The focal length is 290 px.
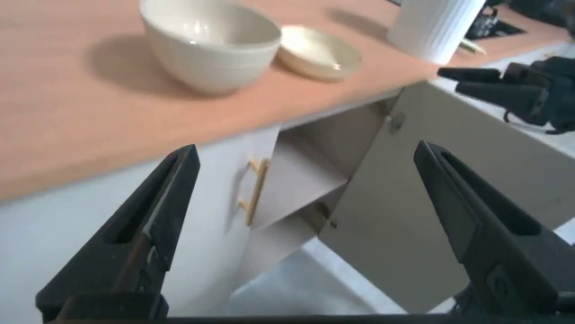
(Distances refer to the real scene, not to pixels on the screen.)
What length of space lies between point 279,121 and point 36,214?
9.93 inches

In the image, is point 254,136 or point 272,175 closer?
point 254,136

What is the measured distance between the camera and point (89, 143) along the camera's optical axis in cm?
23.4

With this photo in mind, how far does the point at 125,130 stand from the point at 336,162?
70.9 centimetres

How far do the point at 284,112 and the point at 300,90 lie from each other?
49 millimetres

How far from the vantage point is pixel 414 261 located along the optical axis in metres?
0.82

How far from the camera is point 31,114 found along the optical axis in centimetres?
23.3

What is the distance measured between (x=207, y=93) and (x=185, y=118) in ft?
0.16

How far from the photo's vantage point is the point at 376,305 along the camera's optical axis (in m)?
1.05

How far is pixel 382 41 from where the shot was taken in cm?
63.2

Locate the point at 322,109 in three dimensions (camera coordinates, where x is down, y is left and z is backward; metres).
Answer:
(-0.078, -0.050, -0.409)

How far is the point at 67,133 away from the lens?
233 millimetres

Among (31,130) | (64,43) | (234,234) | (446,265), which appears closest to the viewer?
(31,130)

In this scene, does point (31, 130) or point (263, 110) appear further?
point (263, 110)

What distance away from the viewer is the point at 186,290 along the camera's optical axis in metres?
0.59

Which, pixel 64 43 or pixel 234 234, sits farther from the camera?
pixel 234 234

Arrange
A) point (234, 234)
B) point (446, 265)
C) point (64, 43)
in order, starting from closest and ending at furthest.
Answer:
1. point (64, 43)
2. point (234, 234)
3. point (446, 265)

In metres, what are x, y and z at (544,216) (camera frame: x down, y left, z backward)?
(0.101, -0.510, -0.573)

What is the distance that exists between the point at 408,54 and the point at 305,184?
0.40 meters

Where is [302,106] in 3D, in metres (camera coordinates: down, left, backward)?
(-0.074, -0.019, -0.371)

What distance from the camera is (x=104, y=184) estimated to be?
26.6cm

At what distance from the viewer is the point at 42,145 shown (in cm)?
22.0

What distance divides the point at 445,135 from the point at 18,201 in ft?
2.29
